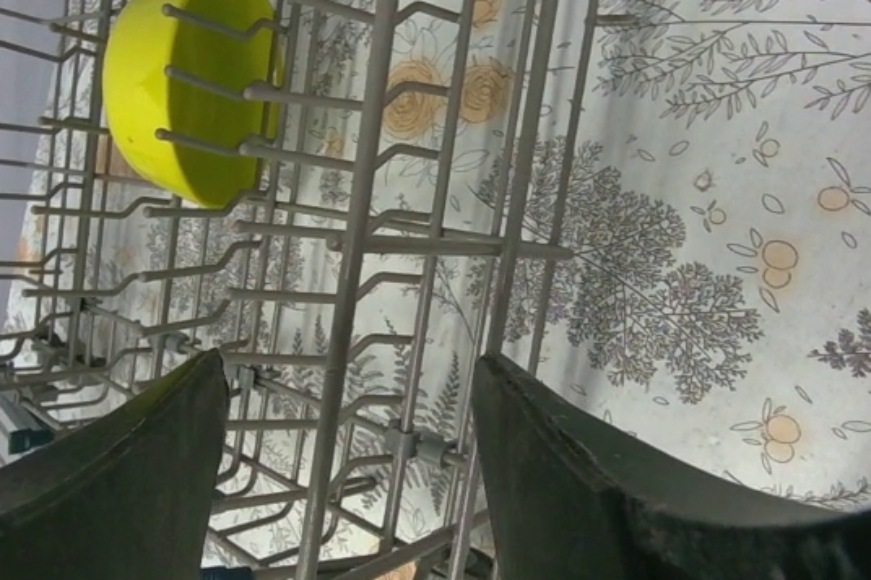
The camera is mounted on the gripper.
Advance the TCP 100 millimeters along its approach direction: would it remain short of the yellow-green bowl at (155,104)? Yes.
My fingers vs the yellow-green bowl: how far apart, left to right? A rough figure will do. 78 millimeters left.
